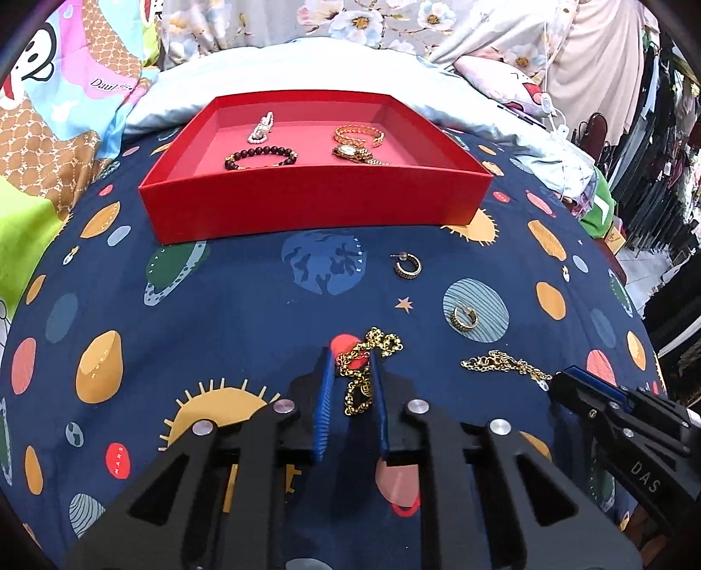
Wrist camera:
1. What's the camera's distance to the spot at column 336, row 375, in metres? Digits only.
0.123
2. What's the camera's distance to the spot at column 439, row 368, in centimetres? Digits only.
13.1
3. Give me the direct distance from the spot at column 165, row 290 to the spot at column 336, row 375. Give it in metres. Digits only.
0.113
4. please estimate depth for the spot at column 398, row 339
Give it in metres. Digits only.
0.139
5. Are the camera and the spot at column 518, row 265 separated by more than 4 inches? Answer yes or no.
yes
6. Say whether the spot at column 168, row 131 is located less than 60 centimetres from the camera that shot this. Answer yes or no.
yes
